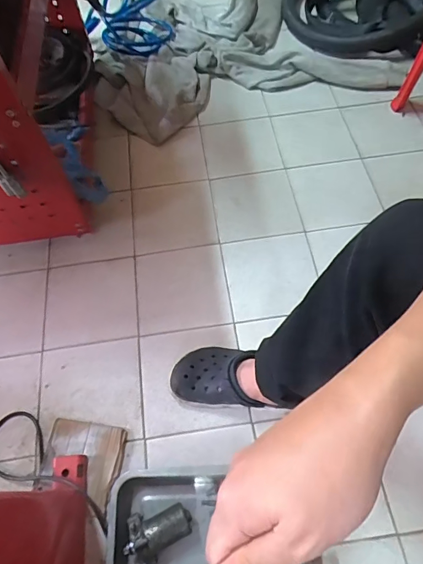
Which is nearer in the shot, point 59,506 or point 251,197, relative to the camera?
point 59,506

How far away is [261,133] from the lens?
1.129 m

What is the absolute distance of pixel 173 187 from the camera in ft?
3.474

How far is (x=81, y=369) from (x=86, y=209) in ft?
1.111

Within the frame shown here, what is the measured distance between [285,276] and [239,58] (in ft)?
2.418

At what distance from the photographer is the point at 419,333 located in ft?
0.723

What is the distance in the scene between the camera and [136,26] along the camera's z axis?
1.374m

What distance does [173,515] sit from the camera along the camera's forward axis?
2.200ft

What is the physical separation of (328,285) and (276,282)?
1.392 feet

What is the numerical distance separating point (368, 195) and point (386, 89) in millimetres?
408

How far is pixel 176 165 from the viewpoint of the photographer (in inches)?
42.25

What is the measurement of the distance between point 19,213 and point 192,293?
39.3cm

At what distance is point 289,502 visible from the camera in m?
0.190

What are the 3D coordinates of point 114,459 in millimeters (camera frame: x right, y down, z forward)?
(-177, 324, 746)

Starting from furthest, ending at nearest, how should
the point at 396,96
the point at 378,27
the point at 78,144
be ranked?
the point at 378,27 > the point at 396,96 > the point at 78,144

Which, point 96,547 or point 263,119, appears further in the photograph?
point 263,119

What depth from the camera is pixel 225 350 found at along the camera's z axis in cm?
78.9

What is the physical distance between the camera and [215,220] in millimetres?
972

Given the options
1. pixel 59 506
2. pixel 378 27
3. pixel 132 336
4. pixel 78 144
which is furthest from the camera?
pixel 378 27

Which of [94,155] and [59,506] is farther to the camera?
[94,155]

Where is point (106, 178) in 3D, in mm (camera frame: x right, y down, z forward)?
(-270, -267, 1032)

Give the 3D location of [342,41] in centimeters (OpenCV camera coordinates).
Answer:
(41.7, -76.8, 126.7)

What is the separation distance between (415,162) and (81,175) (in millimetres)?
848
